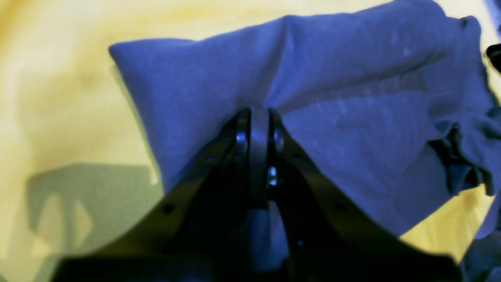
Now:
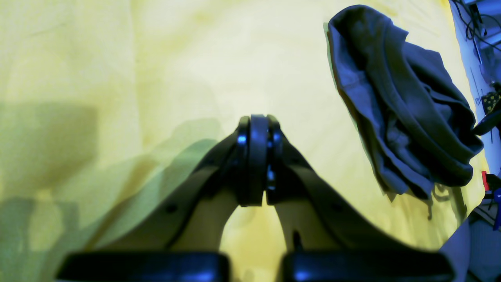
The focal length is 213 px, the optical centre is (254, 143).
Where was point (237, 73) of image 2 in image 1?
[80, 106]
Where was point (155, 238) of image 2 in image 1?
on the gripper
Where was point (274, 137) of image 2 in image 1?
on the gripper
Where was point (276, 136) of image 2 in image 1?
on the gripper
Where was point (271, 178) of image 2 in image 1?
on the gripper
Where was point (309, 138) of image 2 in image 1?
hidden
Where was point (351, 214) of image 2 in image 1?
on the gripper
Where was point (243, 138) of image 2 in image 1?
moved
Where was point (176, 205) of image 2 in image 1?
on the gripper
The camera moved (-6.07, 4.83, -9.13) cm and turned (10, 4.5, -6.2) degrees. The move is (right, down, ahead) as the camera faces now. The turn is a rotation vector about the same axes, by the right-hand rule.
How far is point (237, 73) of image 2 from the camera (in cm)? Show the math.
In image 1: (80, 106)
Lens distortion: small
Without the rotation = (80, 106) rotated by (-10, -4.5, 6.2) degrees = (58, 122)
Shift in x = 58 - 237 = -179 px
Pixels from centre = 58 - 254 = -196 px
Depth = (focal length * move right - pixels from centre * move ahead) / shift = (213 * (-6.07) - (-196) * (-9.13)) / (-179) = (-1292.91 - 1789.48) / (-179) = -3082.39 / (-179) = 17.2 cm
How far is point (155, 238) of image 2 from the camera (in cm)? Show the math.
In image 1: it moves with the camera, so can't triangulate
Depth by eye: about 5.3 cm
